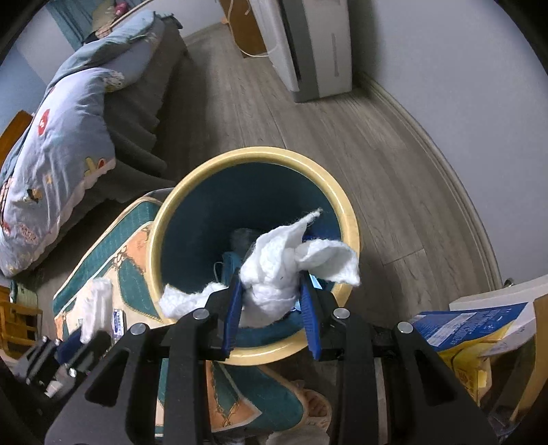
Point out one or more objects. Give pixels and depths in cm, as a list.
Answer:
- white cotton wad (277, 270): 9.2 cm

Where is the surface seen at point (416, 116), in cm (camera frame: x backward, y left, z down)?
(-42.6, -40.4, -30.0)

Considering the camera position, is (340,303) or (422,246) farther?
(422,246)

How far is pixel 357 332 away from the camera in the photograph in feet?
0.208

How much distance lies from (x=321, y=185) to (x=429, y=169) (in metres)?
0.454

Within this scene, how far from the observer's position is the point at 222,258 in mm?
394

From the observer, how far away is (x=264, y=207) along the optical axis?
1.173 feet

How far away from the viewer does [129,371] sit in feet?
0.135

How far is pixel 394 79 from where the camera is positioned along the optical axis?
431mm

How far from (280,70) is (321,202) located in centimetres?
68.8

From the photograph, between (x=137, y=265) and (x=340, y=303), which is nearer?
(x=340, y=303)

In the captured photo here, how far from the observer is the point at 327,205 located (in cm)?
23.5

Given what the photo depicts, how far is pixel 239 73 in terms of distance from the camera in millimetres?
871

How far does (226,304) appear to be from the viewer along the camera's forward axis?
0.085 metres

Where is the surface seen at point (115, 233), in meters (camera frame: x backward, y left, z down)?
(-0.321, 0.297, 0.017)

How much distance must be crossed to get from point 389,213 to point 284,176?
1.053 feet

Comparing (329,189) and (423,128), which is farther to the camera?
(423,128)

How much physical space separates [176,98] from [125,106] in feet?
1.921
